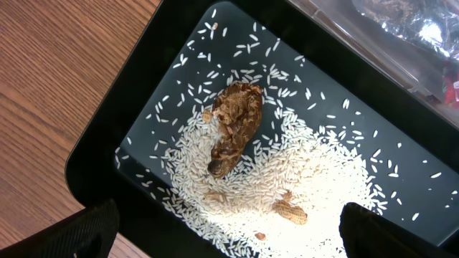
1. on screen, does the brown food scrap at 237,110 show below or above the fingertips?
above
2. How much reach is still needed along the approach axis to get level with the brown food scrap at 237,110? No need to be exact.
7 centimeters
